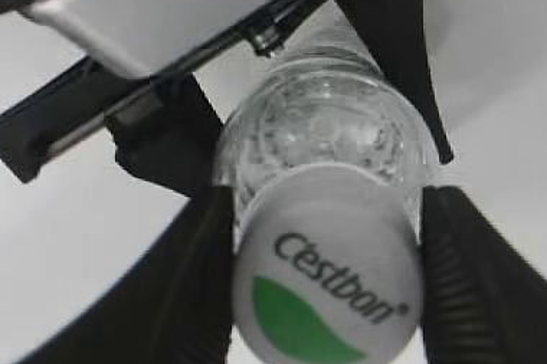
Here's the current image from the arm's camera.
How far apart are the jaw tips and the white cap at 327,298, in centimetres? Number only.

1.7

